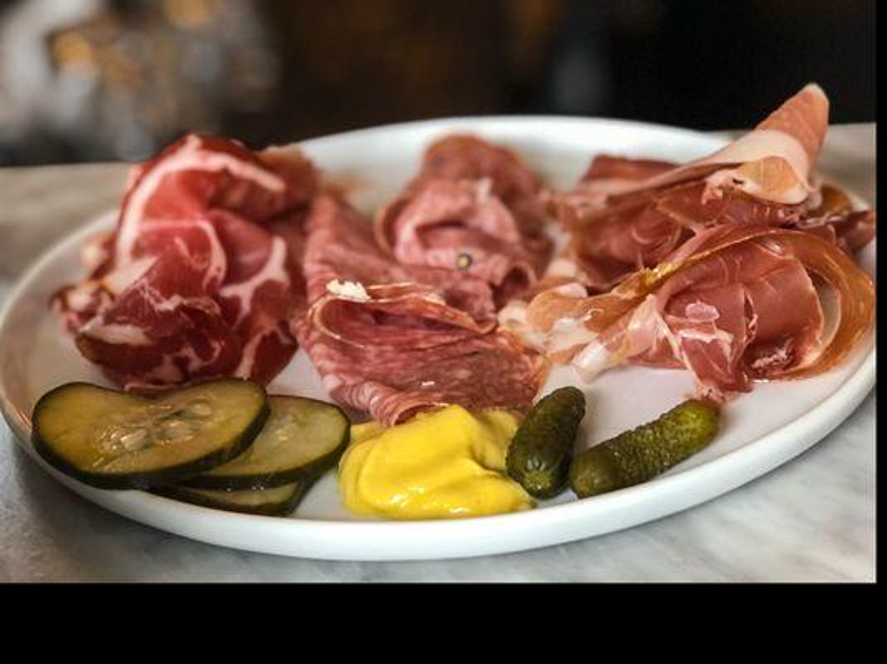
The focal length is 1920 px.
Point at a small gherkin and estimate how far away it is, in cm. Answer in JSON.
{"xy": [645, 450], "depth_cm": 51.4}
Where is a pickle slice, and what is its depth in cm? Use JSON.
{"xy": [147, 430], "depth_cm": 52.9}
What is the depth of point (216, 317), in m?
0.602
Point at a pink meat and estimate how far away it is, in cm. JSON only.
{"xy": [706, 196], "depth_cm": 58.3}
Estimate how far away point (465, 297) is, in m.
0.618
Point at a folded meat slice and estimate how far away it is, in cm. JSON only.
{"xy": [716, 312], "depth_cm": 55.2}
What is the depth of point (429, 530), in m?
0.496
